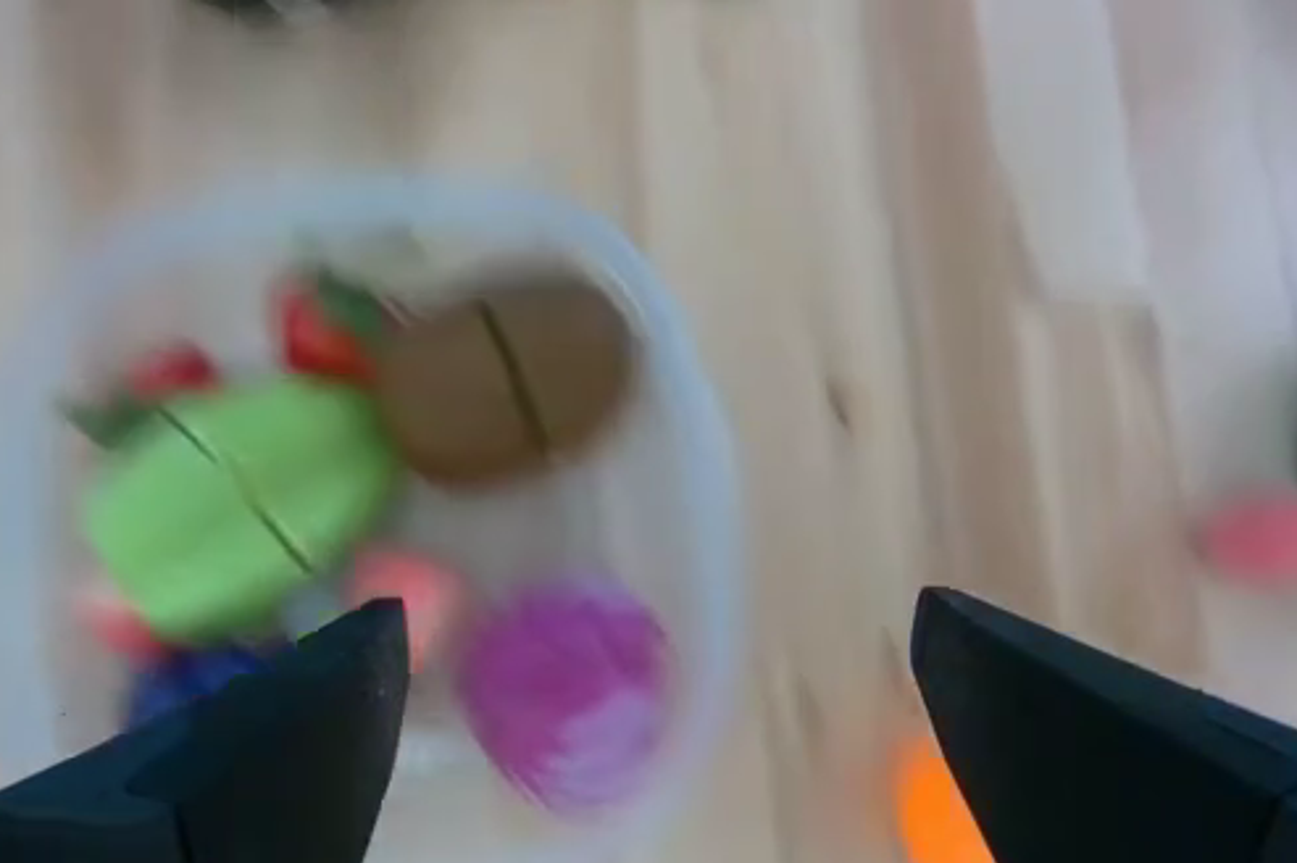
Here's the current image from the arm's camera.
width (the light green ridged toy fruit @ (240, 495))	0.07 m
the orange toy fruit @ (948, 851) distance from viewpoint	0.20 m
